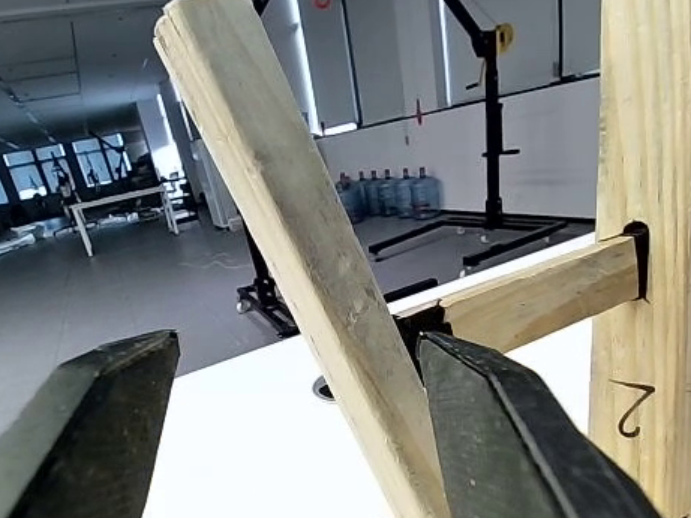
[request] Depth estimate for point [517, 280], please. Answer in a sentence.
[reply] The camera is 161 mm from point [517, 280].
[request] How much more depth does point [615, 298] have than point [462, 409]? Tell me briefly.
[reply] Close to 106 mm.
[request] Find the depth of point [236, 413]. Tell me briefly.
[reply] 362 mm, roughly.
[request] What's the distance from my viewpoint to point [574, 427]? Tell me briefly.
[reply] Close to 62 mm.
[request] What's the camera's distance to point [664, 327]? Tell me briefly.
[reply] About 183 mm from the camera.
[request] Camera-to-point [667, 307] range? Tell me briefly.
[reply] About 182 mm from the camera.
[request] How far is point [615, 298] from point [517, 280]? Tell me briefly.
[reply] approx 49 mm
